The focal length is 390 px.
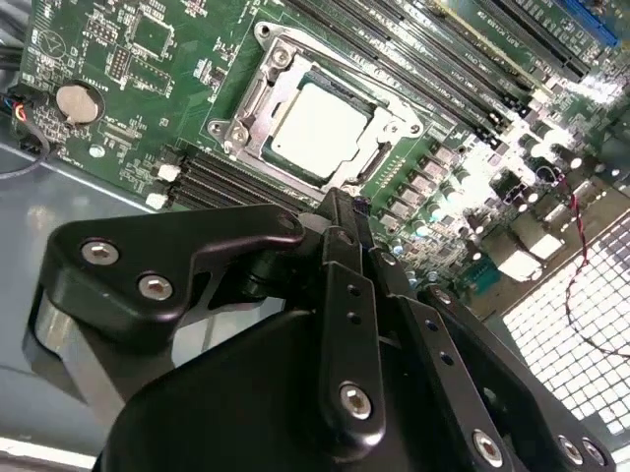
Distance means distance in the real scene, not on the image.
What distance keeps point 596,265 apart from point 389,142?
13.4cm

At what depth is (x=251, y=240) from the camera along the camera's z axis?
0.10 meters

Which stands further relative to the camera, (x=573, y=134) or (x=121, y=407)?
(x=573, y=134)

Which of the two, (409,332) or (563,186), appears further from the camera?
(563,186)

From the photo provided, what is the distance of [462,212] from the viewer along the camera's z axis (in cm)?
24.9

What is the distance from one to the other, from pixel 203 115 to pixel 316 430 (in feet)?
0.61

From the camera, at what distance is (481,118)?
0.21m

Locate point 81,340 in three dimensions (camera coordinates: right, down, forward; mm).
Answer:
(-40, 18, 67)

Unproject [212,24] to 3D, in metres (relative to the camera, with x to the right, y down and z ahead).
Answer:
(-0.048, -0.100, 0.183)

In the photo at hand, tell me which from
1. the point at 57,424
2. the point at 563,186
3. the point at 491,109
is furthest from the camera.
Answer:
the point at 563,186

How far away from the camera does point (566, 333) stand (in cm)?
21.3

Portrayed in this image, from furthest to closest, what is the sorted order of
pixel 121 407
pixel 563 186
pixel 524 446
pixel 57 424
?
pixel 563 186, pixel 57 424, pixel 524 446, pixel 121 407

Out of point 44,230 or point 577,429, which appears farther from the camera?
point 44,230

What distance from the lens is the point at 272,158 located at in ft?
0.72

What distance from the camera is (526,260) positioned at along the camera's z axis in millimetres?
236

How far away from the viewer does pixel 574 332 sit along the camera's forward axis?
0.687ft

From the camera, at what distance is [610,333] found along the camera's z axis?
0.638 ft

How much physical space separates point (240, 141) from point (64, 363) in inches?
6.11

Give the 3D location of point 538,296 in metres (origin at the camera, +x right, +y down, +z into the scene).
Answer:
(0.137, 0.038, 0.236)

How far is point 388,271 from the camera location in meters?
0.12

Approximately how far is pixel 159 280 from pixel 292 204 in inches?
6.72

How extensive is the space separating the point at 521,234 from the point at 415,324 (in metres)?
0.18

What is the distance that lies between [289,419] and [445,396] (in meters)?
0.03
